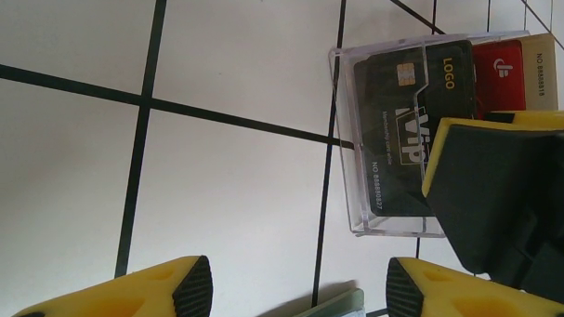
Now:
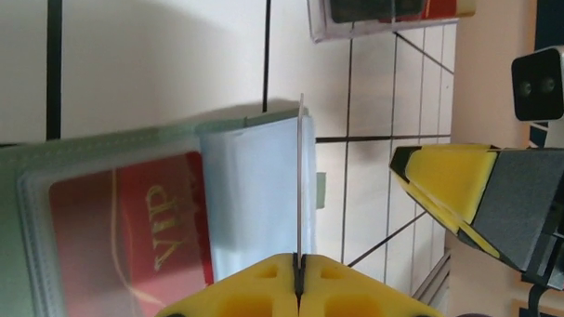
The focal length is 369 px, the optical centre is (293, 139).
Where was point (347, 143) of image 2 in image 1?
hidden
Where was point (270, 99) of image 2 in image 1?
[322, 287]
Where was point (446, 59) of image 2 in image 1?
hidden
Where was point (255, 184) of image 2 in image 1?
out of view
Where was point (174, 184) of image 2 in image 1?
out of view
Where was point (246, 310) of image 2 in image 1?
on the gripper
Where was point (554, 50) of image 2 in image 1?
out of view
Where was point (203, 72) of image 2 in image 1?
[251, 283]
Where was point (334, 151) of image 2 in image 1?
out of view
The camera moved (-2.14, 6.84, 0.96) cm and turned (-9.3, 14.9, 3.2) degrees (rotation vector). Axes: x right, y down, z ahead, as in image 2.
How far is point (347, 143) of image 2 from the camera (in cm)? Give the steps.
In image 1: hidden, so can't triangulate
Depth by eye ~ 27.4 cm
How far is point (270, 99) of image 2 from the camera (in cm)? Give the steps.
In image 1: (322, 287)
Lens distortion: small
With the camera's turn undone = (322, 287) rotated by (9.3, -14.9, -3.2) degrees = (232, 223)
Disparity in y = 223 - 99 = 124 px
Pixels from centre = 223 - 139 = 84 px
Depth = (focal length * move down - pixels from centre * move ahead) / disparity = (369 * 6.84 - 84 * 0.96) / 124 = (2523.96 - 80.64) / 124 = 2443.32 / 124 = 19.7 cm
